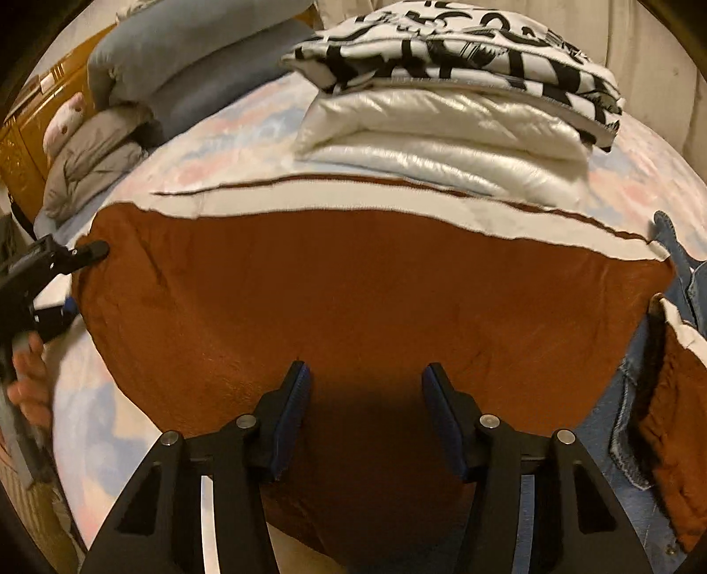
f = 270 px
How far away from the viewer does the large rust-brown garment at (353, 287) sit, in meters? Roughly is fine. Roughly 0.16 m.
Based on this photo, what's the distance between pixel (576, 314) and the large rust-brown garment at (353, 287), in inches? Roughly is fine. Straight line: 6 in.
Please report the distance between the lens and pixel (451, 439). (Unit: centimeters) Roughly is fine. 8 cm, roughly.
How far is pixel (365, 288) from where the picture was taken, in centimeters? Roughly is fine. Roughly 16 cm from the viewpoint.
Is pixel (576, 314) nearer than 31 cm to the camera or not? yes
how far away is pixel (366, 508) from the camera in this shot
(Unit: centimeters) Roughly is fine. Depth: 10 cm.
